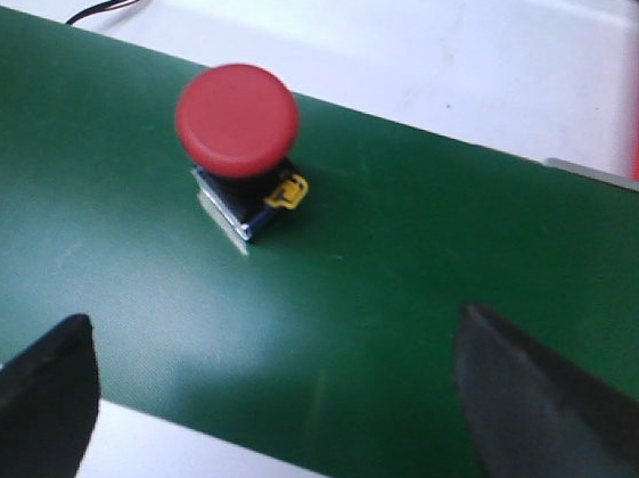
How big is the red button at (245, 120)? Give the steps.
Real size ≈ 3.6 cm
Opposite edges: (175, 120), (297, 120)
Apparent size = 297 − 175 = 122 px
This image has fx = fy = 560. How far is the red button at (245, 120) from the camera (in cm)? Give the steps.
Distance from the camera = focal length × real size ÷ apparent size = 560 × 3.6 ÷ 122 = 16.5 cm
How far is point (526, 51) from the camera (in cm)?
35.0
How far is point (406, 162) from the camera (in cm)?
24.8
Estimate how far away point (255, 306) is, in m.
0.23
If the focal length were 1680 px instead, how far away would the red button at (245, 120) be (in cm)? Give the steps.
Distance from the camera = focal length × real size ÷ apparent size = 1680 × 3.6 ÷ 122 = 49.6 cm
